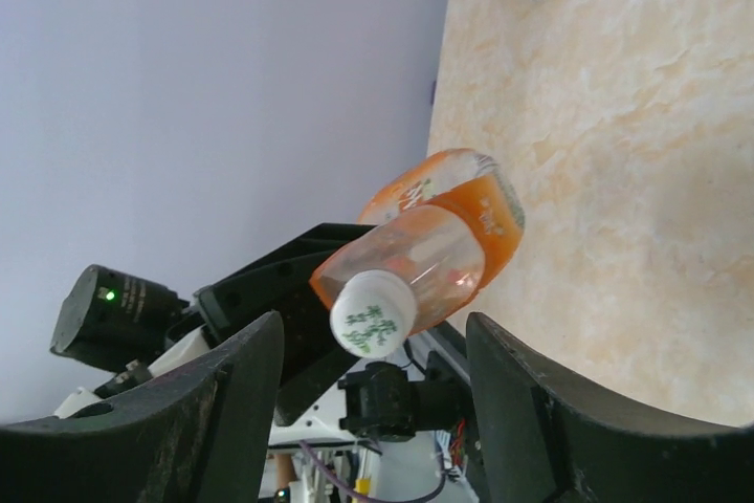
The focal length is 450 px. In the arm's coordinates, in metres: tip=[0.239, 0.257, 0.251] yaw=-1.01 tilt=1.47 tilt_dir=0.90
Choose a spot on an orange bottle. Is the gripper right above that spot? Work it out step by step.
Orange bottle: at (392, 288)
Where the gripper would land: right of the image
Error right in the image ~ -0.012 m
Error up in the image ~ 0.013 m
Image right, in the arm's axes = (cos(yaw), sin(yaw)) = (cos(-1.01), sin(-1.01)) = (0.532, -0.847)
Image up, in the arm's axes = (-sin(yaw), cos(yaw)) = (0.847, 0.532)
Move = error right * image right + error up * image up = -0.012 * (0.532, -0.847) + 0.013 * (0.847, 0.532) = (0.005, 0.017) m
Target = tip + move = (0.239, 0.257) + (0.005, 0.017) = (0.244, 0.274) m
Length of the move = sqrt(0.005**2 + 0.017**2) = 0.018 m
Lined up (within 0.02 m)? 0.018 < 0.02, so yes
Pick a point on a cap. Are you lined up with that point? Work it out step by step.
Cap: at (373, 313)
Where the gripper would land: right of the image
Error right in the image ~ -0.016 m
Error up in the image ~ 0.005 m
Image right, in the arm's axes = (cos(yaw), sin(yaw)) = (cos(-1.01), sin(-1.01)) = (0.532, -0.847)
Image up, in the arm's axes = (-sin(yaw), cos(yaw)) = (0.847, 0.532)
Move = error right * image right + error up * image up = -0.016 * (0.532, -0.847) + 0.005 * (0.847, 0.532) = (-0.004, 0.016) m
Target = tip + move = (0.239, 0.257) + (-0.004, 0.016) = (0.235, 0.273) m
Length of the move = sqrt((-0.004)**2 + 0.016**2) = 0.016 m
Lined up (within 0.02 m)? 0.016 < 0.02, so yes
